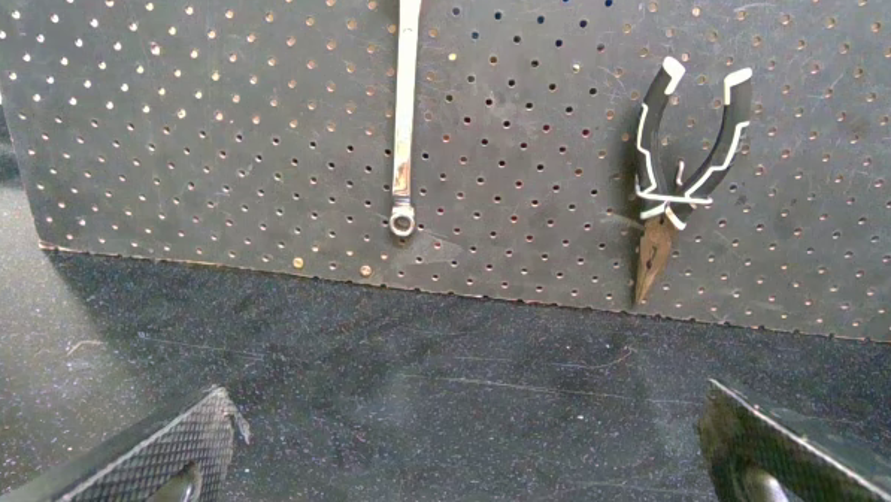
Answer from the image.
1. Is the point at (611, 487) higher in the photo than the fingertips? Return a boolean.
False.
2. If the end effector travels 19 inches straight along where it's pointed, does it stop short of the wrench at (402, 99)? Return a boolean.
false
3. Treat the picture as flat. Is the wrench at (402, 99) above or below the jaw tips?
Above.
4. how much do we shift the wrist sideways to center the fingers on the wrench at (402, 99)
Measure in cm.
4.9 centimetres to the left.
